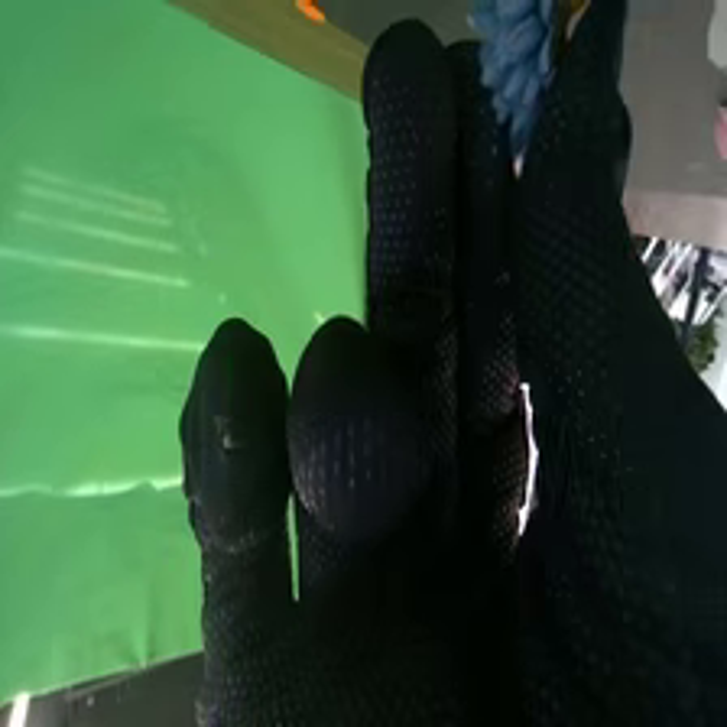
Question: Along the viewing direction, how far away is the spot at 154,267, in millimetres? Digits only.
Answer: 1015

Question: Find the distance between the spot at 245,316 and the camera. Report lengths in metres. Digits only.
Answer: 1.151

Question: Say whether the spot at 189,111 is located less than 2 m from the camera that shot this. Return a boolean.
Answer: true

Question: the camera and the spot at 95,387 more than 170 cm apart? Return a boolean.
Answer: false

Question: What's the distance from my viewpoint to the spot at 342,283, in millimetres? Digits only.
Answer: 1255

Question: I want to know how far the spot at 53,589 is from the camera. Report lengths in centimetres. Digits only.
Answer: 105.7

